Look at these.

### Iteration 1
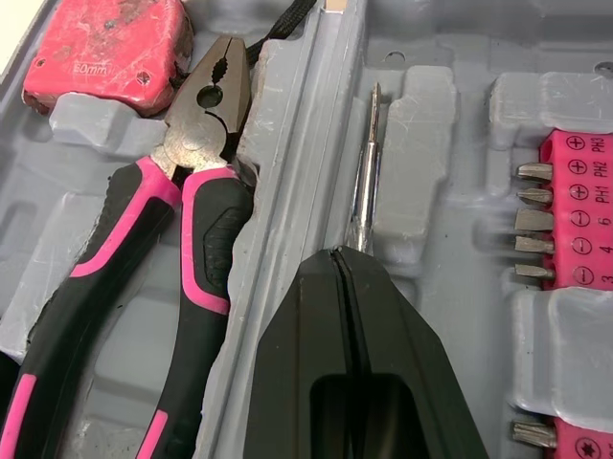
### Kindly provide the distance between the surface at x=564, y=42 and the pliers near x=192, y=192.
5.4 inches.

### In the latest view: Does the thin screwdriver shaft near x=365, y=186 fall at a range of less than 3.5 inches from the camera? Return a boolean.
False


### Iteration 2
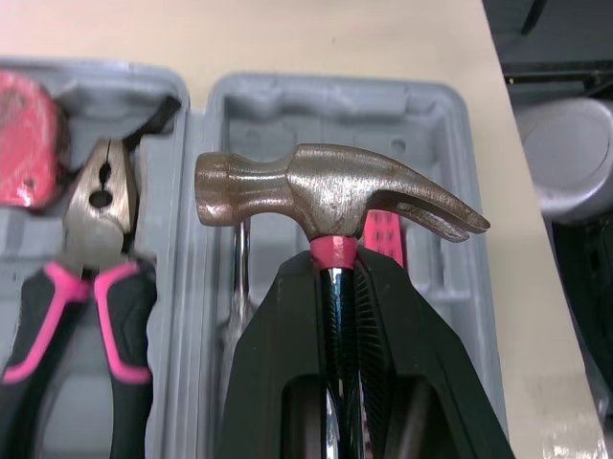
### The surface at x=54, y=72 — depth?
6.6 inches.

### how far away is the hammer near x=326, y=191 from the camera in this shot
3.6 inches.

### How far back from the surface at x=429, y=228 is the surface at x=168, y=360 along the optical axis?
1.6 inches.

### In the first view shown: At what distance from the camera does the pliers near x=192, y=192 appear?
4.5 inches.

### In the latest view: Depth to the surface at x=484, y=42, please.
8.4 inches.


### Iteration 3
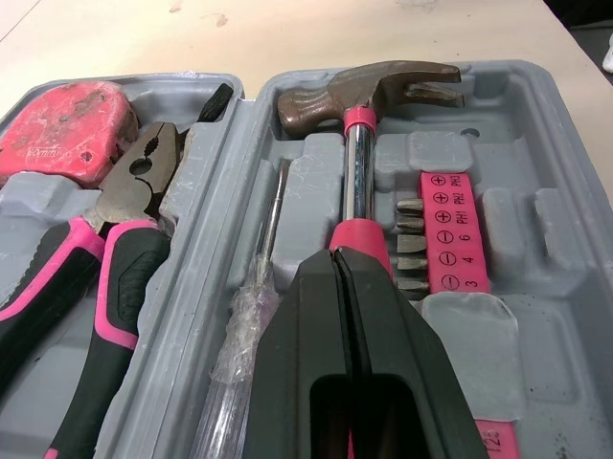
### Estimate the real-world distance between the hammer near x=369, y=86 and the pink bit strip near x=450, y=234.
3.0 inches.

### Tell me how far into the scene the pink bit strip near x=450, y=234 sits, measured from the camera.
4.5 inches.

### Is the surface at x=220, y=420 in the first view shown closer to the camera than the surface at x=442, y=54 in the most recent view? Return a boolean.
True

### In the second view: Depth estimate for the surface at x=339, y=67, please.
8.0 inches.

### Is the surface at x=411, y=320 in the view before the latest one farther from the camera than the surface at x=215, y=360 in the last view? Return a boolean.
False

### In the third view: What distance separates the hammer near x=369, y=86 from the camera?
6.1 inches.

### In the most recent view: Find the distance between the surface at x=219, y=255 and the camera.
4.7 inches.

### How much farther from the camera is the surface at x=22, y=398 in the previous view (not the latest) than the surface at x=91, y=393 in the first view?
1.0 inches.

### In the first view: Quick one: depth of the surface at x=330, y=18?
5.3 inches.

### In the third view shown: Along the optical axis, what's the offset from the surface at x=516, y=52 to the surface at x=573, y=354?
-3.8 inches.

